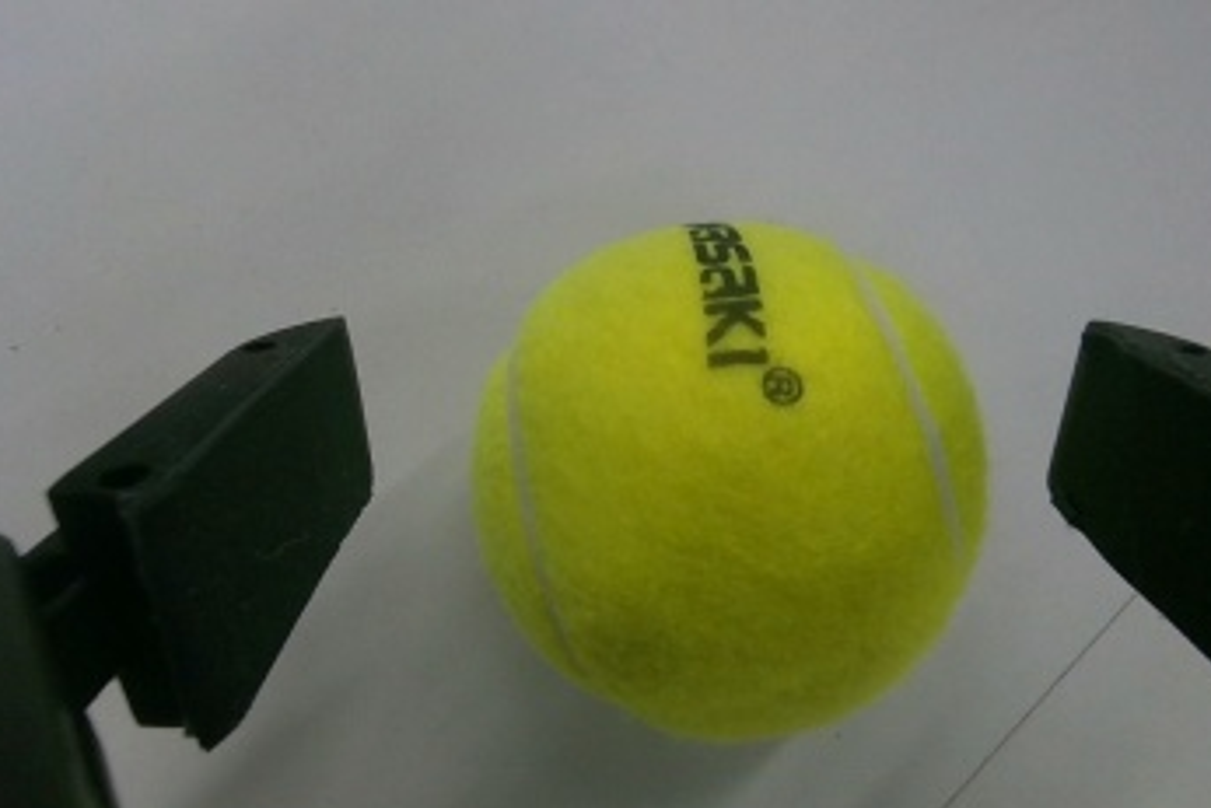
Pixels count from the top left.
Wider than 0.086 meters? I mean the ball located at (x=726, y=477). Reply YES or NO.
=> NO
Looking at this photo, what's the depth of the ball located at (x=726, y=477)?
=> Roughly 0.071 meters from the viewpoint.
